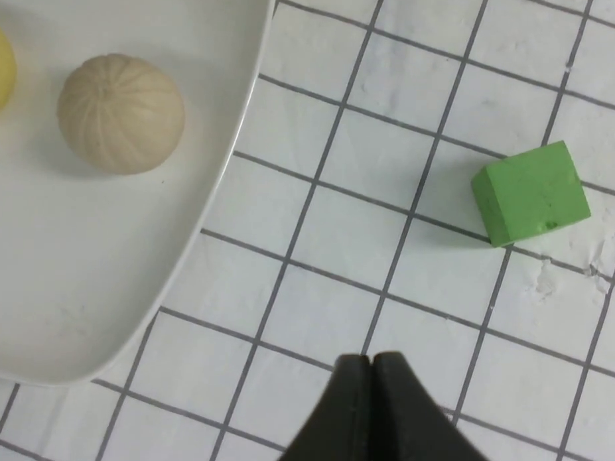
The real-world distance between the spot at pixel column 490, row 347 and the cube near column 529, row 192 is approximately 0.075m.
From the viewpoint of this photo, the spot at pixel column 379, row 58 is 0.303m away.
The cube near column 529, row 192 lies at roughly 0.248m from the camera.
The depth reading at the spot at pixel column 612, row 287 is 0.274m.
